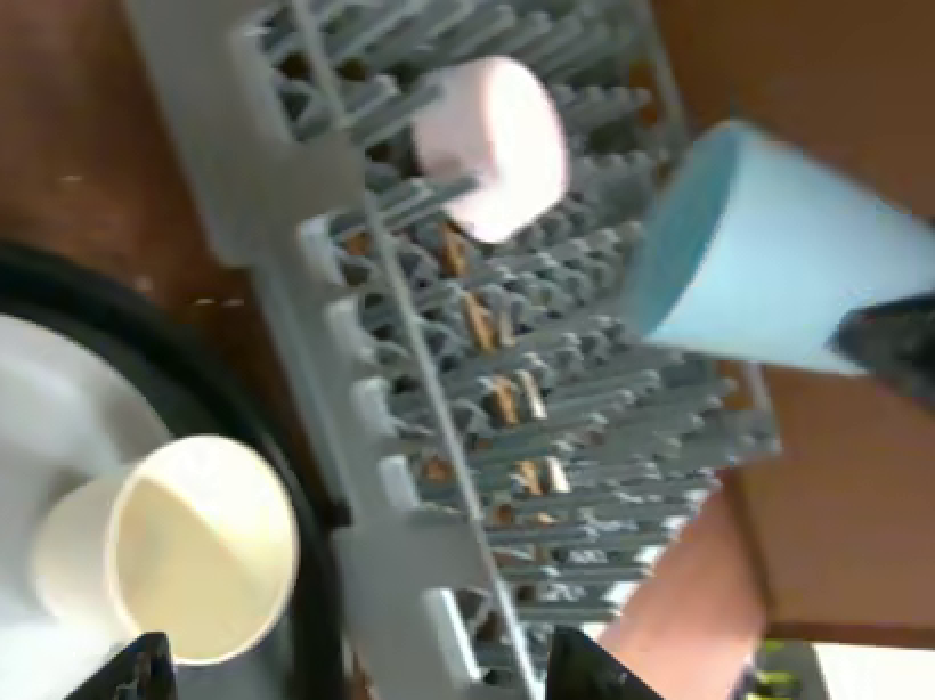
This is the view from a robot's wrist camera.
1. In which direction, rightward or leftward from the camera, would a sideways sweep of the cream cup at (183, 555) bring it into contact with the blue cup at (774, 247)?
rightward
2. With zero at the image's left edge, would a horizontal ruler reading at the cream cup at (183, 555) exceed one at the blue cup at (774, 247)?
no
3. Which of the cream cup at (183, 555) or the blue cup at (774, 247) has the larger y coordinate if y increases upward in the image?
the blue cup
